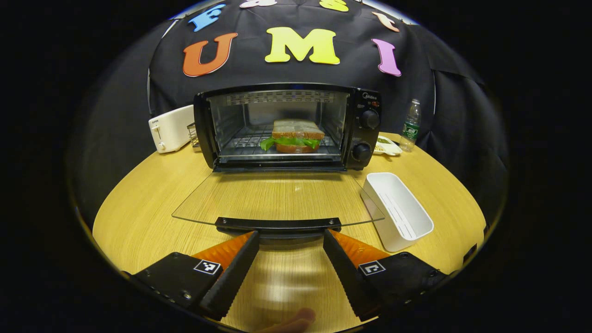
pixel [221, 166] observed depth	26.1 centimetres.
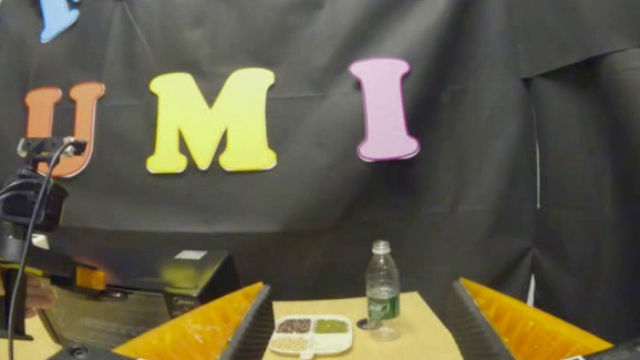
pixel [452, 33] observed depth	91.1 centimetres.
